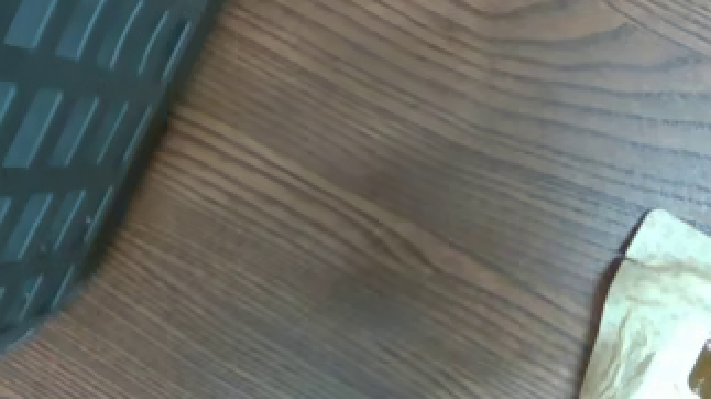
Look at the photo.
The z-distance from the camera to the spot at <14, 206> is 245 mm.
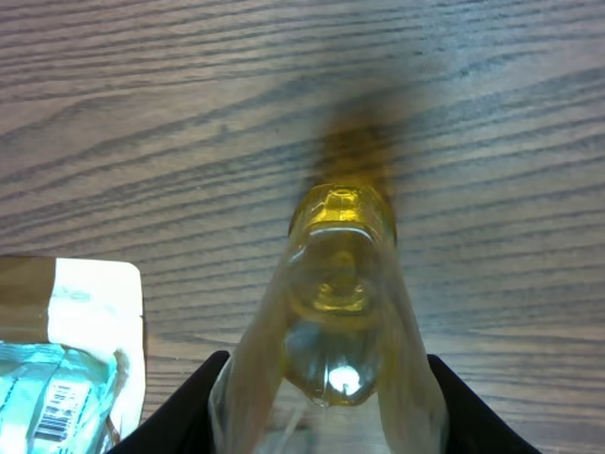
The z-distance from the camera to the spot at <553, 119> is 153 mm.
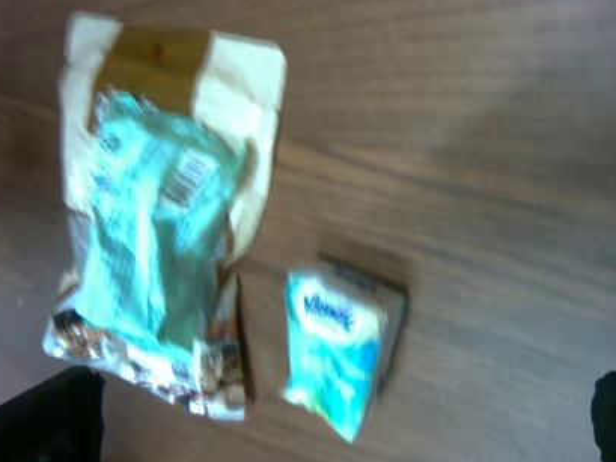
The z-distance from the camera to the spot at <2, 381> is 585 mm.
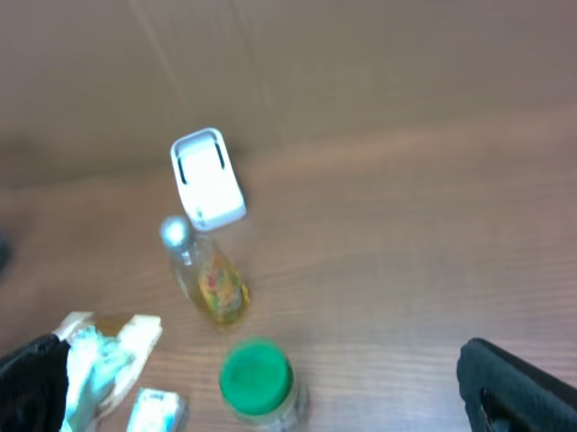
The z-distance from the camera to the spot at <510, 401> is 77 mm.
